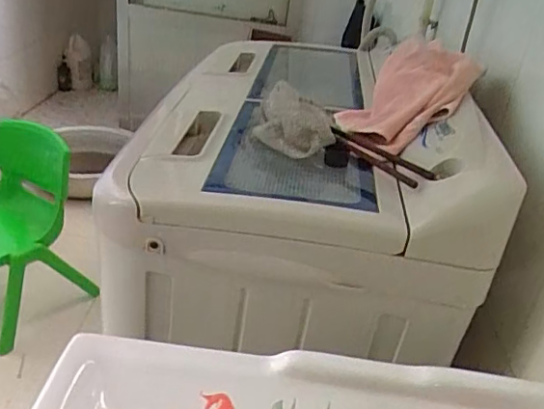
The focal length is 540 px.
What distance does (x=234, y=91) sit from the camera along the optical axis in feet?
3.14

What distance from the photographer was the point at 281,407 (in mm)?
467

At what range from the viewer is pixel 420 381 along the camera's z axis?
0.48m

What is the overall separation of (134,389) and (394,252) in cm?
27.7

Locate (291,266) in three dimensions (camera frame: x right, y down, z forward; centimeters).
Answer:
(2.1, 6.5, 56.7)

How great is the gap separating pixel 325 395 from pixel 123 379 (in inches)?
7.07

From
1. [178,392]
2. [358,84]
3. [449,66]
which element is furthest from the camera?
[358,84]

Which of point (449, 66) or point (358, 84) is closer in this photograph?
point (449, 66)

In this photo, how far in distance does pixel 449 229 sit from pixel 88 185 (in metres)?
1.99

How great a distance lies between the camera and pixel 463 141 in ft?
2.04

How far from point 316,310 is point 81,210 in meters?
1.93

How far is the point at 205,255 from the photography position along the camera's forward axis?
57.4cm

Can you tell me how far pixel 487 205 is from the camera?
52.2cm

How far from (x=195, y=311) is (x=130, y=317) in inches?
3.39

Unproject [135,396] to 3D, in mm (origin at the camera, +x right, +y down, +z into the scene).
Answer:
(-119, 168, 475)

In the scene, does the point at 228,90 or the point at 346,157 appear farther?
the point at 228,90

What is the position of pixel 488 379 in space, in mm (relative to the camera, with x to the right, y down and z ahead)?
(190, 154, 479)

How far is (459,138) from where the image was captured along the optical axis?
629 mm

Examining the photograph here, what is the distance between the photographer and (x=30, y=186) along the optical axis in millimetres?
1816

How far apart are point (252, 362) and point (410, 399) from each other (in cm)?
14.3

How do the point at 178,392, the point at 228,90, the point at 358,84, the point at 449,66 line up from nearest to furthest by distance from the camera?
the point at 178,392 → the point at 449,66 → the point at 228,90 → the point at 358,84

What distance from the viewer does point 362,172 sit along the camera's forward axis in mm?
653

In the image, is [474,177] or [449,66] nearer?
[474,177]
